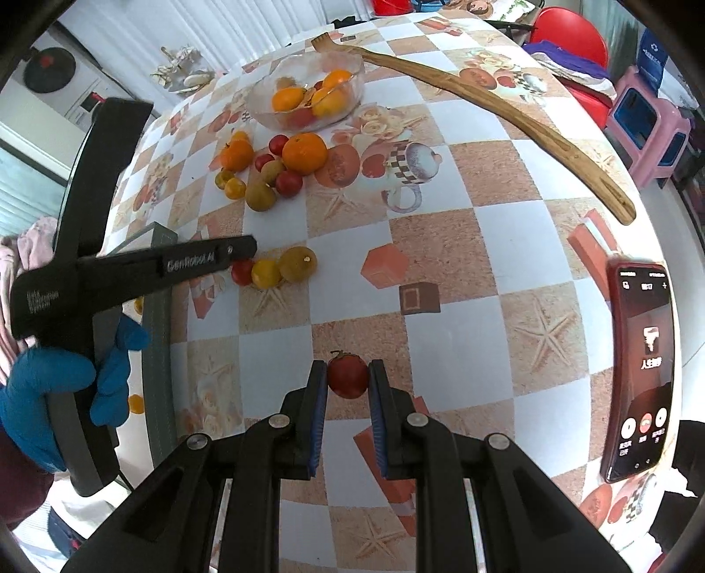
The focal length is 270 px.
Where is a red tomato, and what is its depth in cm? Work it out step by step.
Pixel: (347, 375)
Endpoints: (348, 352), (348, 399)
Apparent span = 399 - 352 = 47 px
Actual span ~ 2.1 cm
Depth = focal length * actual span / apparent span = 270 * 2.1 / 47 = 12.1 cm
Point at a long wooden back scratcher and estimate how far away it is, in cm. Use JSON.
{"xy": [509, 115], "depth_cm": 17.2}
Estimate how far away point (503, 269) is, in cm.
15.8
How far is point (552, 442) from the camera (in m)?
0.120
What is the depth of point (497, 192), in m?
0.170
